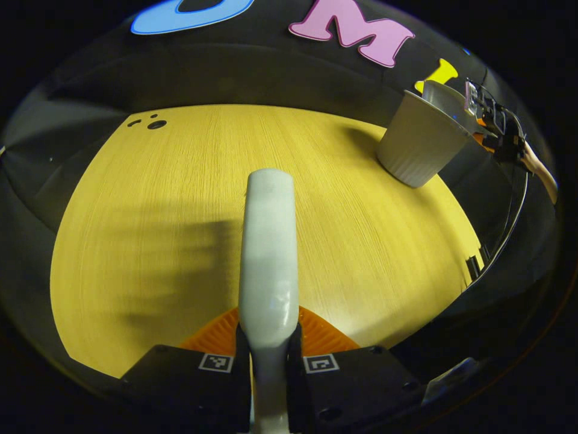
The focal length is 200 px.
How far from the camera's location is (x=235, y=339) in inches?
3.20

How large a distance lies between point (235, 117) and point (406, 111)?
16.69 inches

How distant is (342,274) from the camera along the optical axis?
0.244m

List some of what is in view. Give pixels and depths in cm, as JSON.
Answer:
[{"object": "yellow wood-grain tabletop", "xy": [170, 199], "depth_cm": 24.1}]

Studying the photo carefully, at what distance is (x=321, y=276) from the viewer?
0.771ft

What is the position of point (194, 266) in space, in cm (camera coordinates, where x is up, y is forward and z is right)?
(-6.6, 19.9, -11.0)

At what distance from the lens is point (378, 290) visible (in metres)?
0.242

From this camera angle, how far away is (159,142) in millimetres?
309

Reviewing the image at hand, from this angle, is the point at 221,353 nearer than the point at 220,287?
Yes

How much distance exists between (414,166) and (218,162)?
427 millimetres

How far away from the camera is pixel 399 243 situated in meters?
0.308

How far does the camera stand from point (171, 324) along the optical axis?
0.150 m

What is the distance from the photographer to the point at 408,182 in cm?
41.7

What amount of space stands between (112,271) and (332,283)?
0.288 metres

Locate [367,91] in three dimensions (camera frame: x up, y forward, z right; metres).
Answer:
(0.459, 0.461, 0.272)

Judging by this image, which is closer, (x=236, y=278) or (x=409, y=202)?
(x=236, y=278)

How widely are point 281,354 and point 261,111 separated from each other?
1.914 ft

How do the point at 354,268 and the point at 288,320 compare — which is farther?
the point at 354,268
